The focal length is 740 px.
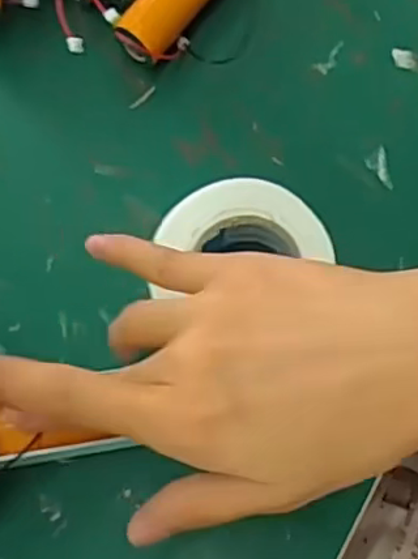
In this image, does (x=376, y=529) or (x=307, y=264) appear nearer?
(x=307, y=264)

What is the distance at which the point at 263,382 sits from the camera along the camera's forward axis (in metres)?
0.20

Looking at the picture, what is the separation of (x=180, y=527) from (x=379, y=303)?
93 millimetres

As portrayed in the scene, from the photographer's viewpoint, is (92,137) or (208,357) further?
(92,137)

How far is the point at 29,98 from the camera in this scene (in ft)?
1.12

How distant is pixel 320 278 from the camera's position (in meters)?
0.21

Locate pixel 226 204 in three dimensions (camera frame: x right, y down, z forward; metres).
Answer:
(0.007, -0.029, 0.296)

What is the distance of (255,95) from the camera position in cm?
33.5

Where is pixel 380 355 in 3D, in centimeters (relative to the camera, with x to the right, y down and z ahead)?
(4.8, 2.1, 20.2)

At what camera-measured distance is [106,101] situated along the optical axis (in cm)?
33.8

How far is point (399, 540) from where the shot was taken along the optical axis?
0.44m

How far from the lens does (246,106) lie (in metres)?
0.33

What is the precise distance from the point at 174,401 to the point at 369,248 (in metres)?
0.13

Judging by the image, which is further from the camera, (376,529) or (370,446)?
(376,529)

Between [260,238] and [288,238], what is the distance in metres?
0.02

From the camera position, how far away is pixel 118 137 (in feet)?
1.09

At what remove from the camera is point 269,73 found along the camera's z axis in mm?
337

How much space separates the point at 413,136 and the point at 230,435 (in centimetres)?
18.4

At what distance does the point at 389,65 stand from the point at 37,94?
15.6 cm

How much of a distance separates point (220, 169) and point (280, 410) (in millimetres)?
154

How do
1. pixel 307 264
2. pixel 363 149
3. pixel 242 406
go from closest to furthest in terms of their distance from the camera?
pixel 242 406 < pixel 307 264 < pixel 363 149

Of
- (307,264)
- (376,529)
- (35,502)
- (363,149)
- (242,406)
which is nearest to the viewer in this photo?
(242,406)

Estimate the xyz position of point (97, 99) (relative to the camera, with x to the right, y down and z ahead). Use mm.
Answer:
(-47, -77, 338)
